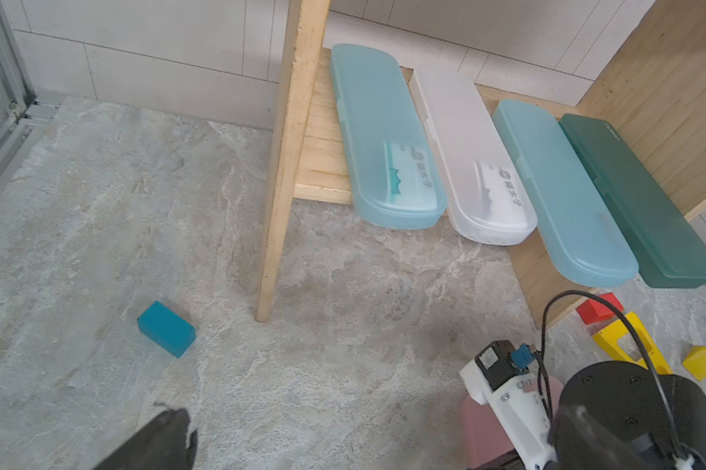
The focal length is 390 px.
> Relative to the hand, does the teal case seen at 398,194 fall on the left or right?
Right
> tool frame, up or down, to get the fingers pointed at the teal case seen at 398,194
Down
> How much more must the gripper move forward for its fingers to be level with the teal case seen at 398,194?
Around 0.191m
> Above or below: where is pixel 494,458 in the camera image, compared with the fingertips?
Below
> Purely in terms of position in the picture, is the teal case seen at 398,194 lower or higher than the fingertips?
Higher
